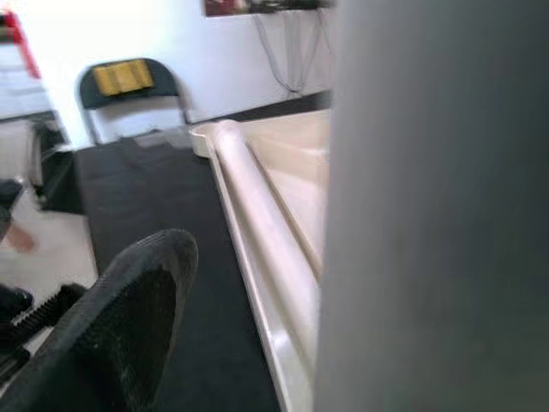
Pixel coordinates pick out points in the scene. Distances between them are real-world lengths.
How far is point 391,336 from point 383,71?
75mm

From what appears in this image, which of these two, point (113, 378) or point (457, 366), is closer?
point (113, 378)

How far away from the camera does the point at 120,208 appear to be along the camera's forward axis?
0.424 meters

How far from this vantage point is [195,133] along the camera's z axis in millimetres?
507

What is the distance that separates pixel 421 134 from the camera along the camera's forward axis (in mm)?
81

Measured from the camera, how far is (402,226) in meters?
0.092

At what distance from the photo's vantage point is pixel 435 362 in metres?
0.090

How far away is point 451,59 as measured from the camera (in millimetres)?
54

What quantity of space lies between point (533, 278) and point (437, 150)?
3.2 cm

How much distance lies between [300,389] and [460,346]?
12.1cm

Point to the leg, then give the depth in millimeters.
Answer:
[428,206], 85 millimeters

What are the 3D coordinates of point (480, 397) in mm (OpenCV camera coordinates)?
(48, 46, 83)

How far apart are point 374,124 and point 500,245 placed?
1.62 inches

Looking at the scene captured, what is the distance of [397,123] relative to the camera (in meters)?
0.085

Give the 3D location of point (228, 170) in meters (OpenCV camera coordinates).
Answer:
(-0.050, -0.035, 0.363)

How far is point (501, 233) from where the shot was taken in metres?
0.075

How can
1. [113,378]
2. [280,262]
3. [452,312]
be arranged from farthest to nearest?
[280,262] > [452,312] > [113,378]

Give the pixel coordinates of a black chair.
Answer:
(129, 81)

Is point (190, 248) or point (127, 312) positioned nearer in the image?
point (127, 312)
